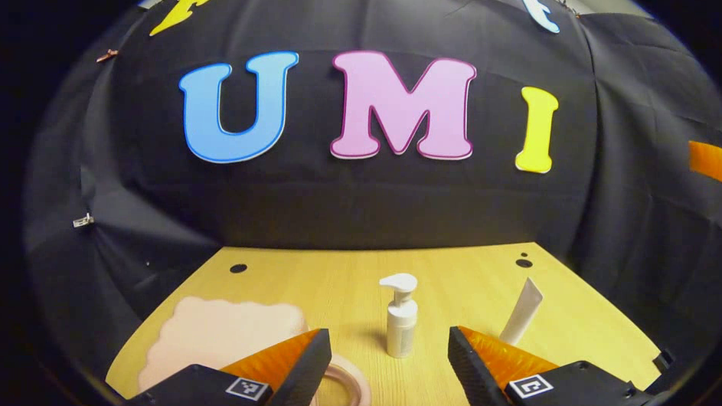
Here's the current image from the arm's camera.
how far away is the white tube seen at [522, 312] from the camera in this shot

It's roughly 27.2 cm from the lens.

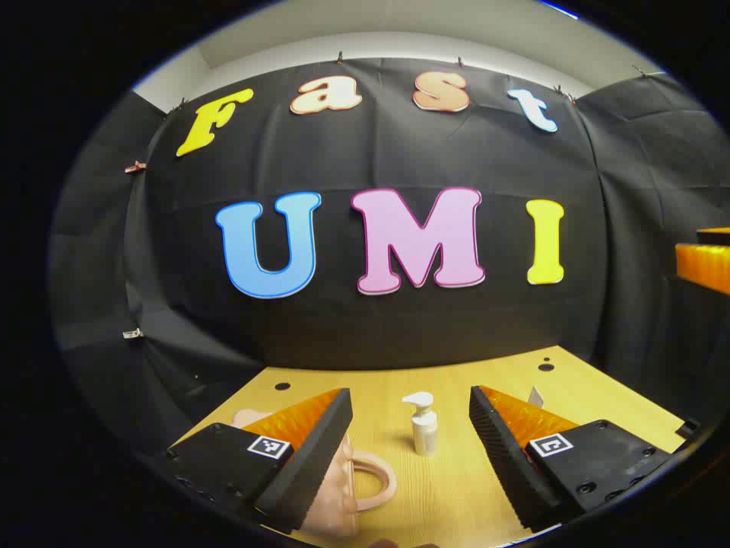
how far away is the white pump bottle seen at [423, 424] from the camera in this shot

It's roughly 32.7 cm from the lens.

